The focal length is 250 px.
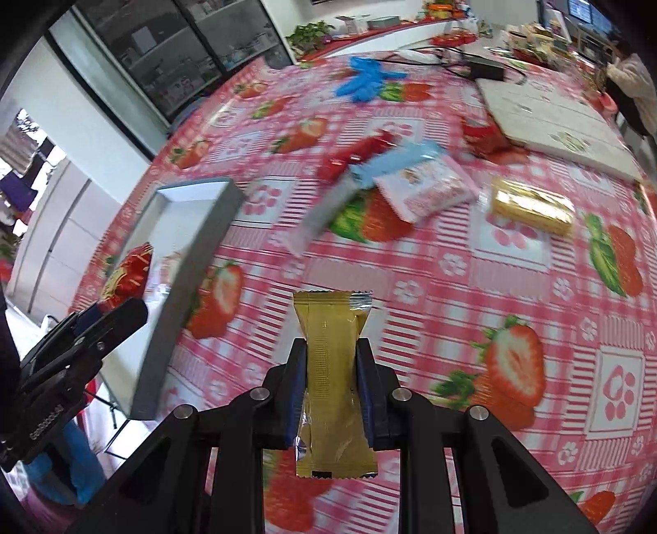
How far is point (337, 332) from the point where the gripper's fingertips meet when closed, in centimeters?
2.2

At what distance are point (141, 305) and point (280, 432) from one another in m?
0.125

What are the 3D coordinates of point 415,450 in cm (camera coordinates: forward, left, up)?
(5.2, -2.2, -4.4)

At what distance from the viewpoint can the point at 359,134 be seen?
0.267m

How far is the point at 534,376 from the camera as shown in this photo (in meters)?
0.120

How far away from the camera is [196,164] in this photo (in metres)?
0.382

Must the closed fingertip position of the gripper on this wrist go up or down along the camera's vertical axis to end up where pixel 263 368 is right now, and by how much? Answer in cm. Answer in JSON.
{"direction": "down", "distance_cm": 3.2}

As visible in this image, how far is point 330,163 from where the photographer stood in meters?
0.236

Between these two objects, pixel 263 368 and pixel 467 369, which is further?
pixel 263 368

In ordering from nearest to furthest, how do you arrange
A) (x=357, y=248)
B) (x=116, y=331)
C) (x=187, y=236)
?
(x=116, y=331), (x=357, y=248), (x=187, y=236)

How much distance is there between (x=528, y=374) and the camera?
12.2 centimetres

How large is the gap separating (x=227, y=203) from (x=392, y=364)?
227mm

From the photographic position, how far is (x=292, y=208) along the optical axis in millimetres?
245

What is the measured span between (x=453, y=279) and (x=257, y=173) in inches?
10.22

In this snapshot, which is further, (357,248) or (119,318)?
(357,248)

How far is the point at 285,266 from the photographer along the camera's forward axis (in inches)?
8.56

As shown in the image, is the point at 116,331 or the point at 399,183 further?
the point at 399,183

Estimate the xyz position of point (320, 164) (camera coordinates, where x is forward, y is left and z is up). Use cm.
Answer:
(26.3, 1.3, 13.0)

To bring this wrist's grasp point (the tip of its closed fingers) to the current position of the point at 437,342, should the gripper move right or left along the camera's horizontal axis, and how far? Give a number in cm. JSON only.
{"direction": "right", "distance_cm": 6.9}

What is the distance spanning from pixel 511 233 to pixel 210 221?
280 mm

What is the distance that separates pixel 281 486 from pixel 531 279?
23.9cm

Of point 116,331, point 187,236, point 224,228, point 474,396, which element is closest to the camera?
point 116,331

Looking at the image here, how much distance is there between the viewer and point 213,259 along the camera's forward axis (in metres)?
0.252

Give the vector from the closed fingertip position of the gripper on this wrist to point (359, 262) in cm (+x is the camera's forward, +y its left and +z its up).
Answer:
(6.7, -2.1, 5.1)

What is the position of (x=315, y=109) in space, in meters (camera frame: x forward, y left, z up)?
(0.327, 0.024, 0.265)

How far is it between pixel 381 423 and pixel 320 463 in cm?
3.8

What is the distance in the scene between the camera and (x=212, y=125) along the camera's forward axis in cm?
41.9
